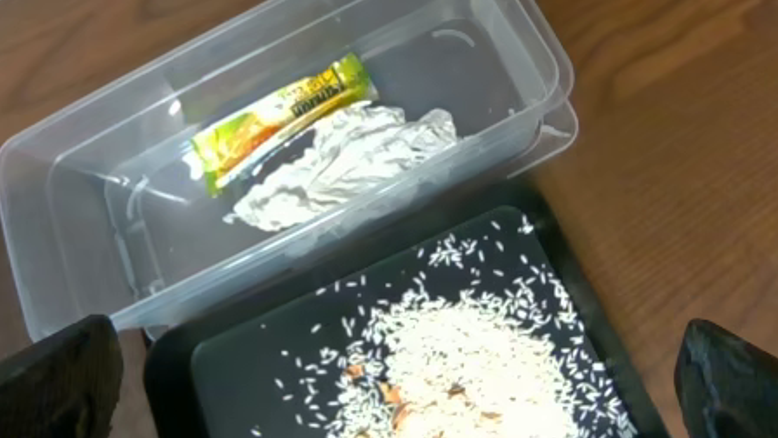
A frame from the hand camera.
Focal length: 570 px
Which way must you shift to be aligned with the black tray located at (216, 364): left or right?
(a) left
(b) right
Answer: a
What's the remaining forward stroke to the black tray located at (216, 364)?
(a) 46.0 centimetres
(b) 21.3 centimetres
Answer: b
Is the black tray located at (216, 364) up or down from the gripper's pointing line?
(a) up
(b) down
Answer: b
